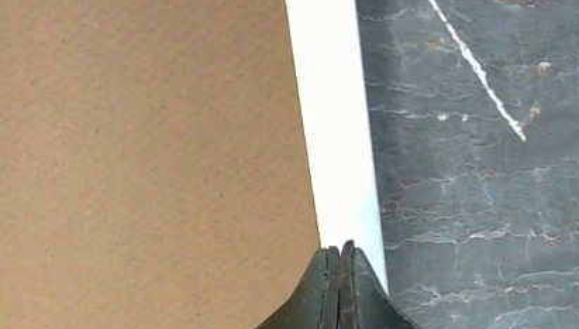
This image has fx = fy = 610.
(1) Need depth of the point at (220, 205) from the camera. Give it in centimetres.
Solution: 18.0 centimetres
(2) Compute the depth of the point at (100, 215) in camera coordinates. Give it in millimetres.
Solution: 182 millimetres
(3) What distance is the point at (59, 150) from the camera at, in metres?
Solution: 0.178 metres
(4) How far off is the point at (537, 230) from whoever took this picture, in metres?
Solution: 0.198 metres
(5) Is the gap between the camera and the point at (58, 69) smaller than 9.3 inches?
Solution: Yes
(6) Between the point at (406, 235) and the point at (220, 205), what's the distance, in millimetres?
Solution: 63 millimetres
